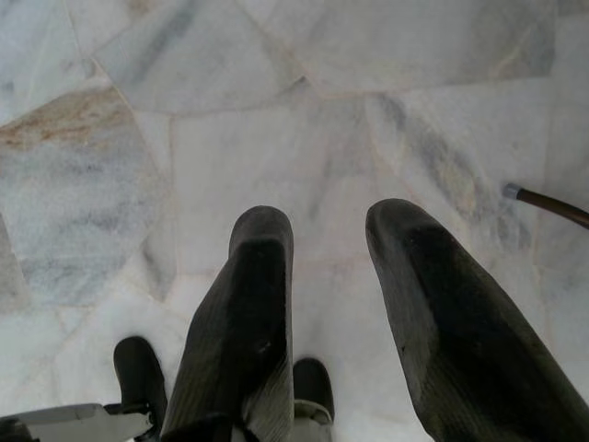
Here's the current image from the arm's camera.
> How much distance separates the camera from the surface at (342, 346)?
0.634 metres
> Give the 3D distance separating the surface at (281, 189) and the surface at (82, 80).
0.485 metres
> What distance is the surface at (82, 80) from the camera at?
0.764 metres
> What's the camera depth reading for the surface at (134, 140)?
0.725 metres
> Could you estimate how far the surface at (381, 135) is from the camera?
0.696 metres
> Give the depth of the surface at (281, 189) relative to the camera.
0.687 metres
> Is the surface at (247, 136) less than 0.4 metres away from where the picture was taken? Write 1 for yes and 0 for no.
0
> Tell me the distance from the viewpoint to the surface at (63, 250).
0.694 metres
